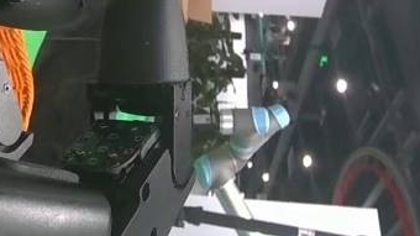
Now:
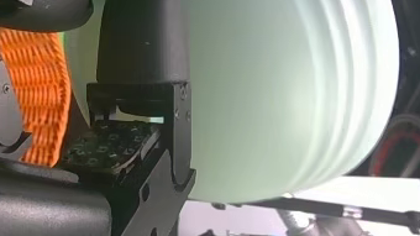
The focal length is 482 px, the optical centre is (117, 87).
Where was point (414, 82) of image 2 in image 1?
[377, 116]
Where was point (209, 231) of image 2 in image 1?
out of view
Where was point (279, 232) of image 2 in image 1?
out of view
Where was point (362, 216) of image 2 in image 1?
out of view
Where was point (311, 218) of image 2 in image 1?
out of view
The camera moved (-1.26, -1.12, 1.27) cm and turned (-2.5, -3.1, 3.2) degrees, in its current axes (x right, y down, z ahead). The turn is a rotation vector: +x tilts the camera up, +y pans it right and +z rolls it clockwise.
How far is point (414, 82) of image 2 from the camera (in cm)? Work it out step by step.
Same point in image 1: (377, 116)
Lens distortion: small
Corrected for the turn = (377, 116) rotated by (2.5, 3.1, -3.2) degrees = (412, 80)
Parallax in x = 412 − 414 = -2 px, too small to triangulate
Depth ≈ 387.4 cm
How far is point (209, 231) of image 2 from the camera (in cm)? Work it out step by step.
Same point in image 1: out of view, so can't triangulate
Depth ≈ 143.0 cm
